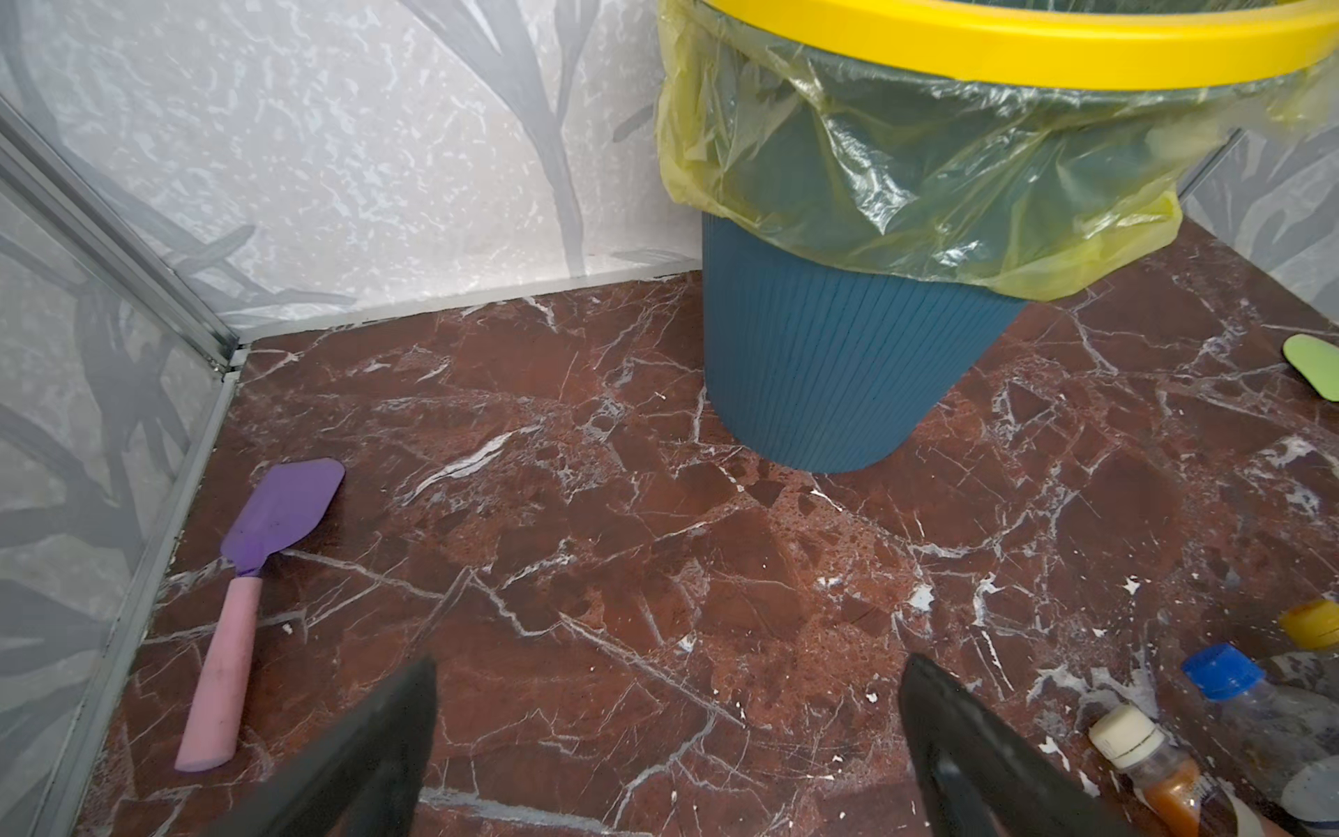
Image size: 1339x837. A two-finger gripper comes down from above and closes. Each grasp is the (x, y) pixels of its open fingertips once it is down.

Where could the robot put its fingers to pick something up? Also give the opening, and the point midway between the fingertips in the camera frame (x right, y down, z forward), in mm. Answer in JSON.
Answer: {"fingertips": [[215, 616], [305, 587]], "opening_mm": 59, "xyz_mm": [-288, 123, 333]}

